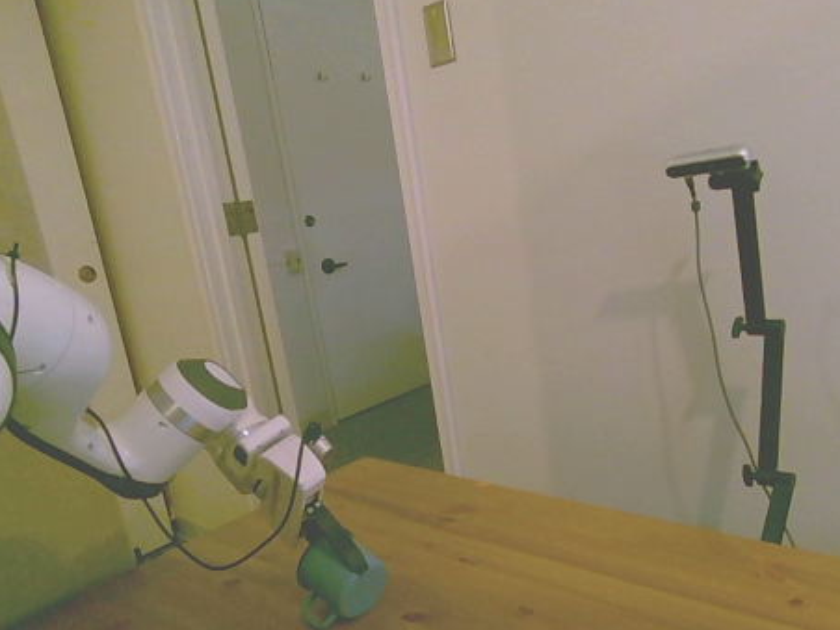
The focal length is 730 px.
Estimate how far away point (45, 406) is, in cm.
64.2
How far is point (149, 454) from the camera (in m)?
0.82
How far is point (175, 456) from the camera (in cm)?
83.4
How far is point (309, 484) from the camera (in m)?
0.83
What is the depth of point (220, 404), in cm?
83.6
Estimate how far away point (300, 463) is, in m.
0.84
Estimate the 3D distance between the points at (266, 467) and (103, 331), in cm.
27.1
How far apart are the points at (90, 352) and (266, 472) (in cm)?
29.0
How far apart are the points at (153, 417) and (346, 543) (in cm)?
26.3
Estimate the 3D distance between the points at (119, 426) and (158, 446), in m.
0.05
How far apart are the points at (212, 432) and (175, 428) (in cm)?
4.4
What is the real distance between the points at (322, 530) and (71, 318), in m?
0.38
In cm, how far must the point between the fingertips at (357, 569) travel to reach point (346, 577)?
2.2
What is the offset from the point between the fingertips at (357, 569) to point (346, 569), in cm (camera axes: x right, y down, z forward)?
-1.6, 0.4, 1.6
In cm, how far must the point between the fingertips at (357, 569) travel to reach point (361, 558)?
2.7
